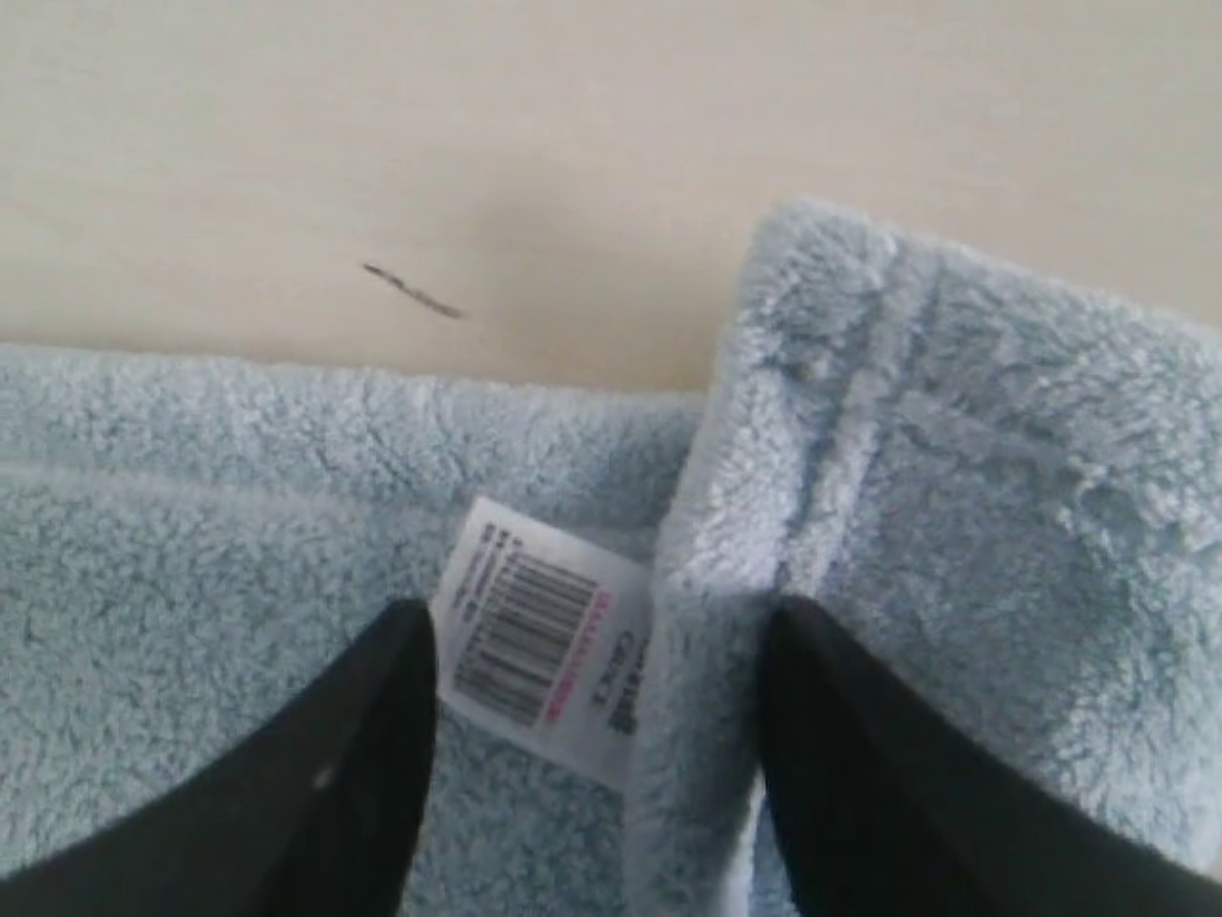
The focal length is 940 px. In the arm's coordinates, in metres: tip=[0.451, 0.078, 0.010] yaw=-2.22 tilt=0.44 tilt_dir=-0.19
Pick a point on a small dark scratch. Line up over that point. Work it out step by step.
Small dark scratch: pixel (411, 293)
Going straight down, the gripper lands at: (612, 659)
Error right in the image ~ -0.034 m
Error up in the image ~ 0.052 m
Image right, in the arm's axes = (cos(yaw), sin(yaw)) = (cos(-2.22), sin(-2.22)) = (-0.605, -0.797)
Image up, in the arm's axes = (-sin(yaw), cos(yaw)) = (0.797, -0.605)
Move = error right * image right + error up * image up = -0.034 * (-0.605, -0.797) + 0.052 * (0.797, -0.605) = (0.062, -0.004) m
Target = tip + move = (0.451, 0.078) + (0.062, -0.004) = (0.513, 0.074) m
Length of the move = sqrt(0.062**2 + (-0.004)**2) = 0.062 m
Lined up before moving (within 0.02 m)? 0.062 >= 0.02, so no
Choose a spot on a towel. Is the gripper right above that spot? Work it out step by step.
Towel: pixel (191, 574)
Going straight down, the gripper lands at: (612, 659)
Error right in the image ~ -0.063 m
Error up in the image ~ 0.009 m
Image right, in the arm's axes = (cos(yaw), sin(yaw)) = (cos(-2.22), sin(-2.22)) = (-0.605, -0.797)
Image up, in the arm's axes = (-sin(yaw), cos(yaw)) = (0.797, -0.605)
Move = error right * image right + error up * image up = -0.063 * (-0.605, -0.797) + 0.009 * (0.797, -0.605) = (0.045, 0.045) m
Target = tip + move = (0.451, 0.078) + (0.045, 0.045) = (0.496, 0.123) m
Length of the move = sqrt(0.045**2 + 0.045**2) = 0.064 m
Lined up (within 0.02 m)? 0.064 >= 0.02, so no
